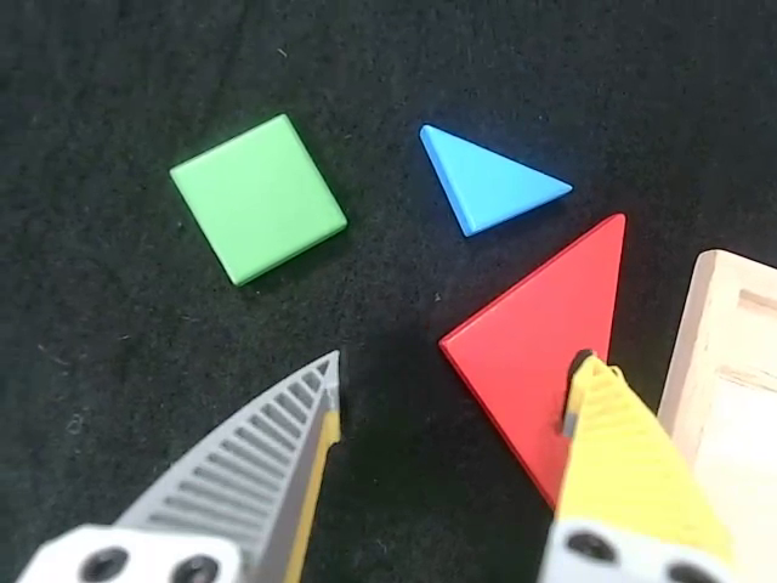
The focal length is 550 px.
To separate the red triangle near [514, 351] from the green square near [257, 194] by inserting the gripper between them, on which side of the red triangle near [514, 351] does it enter in the image, left or right?

Left.

Taking the top-left corner as the origin, which would have the minimum y pixel coordinate, the red triangle near [514, 351] or the green square near [257, 194]?

The green square.

In a NumPy image array indexed as img[row, col] with row 0 at the top, is the row index of the small blue triangle near [492, 188] larger than that of the red triangle near [514, 351]?

No.

Tap the red triangle near [514, 351] on its left side, camera view. Does the red triangle near [514, 351] end up farther or closer, relative to the green square near [257, 194]?

Farther.

